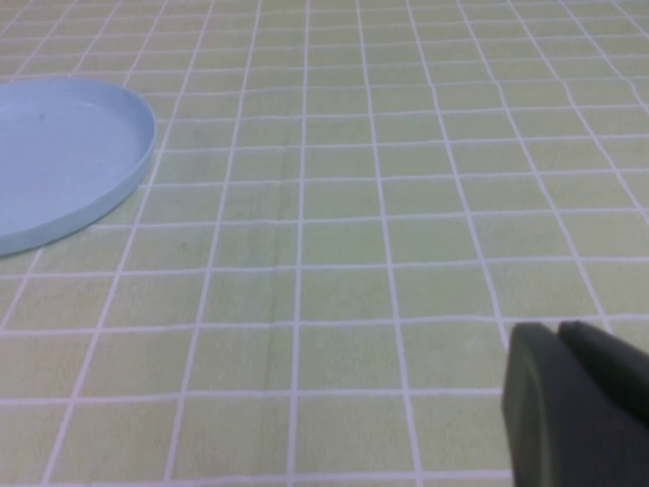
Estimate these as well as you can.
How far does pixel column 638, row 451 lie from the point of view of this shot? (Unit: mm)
74 mm
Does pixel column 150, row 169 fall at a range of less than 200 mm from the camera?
nope
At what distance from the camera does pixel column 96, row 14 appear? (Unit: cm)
57.2 cm
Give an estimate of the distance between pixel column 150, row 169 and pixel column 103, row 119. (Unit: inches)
2.9 in
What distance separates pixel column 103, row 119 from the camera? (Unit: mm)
428 mm
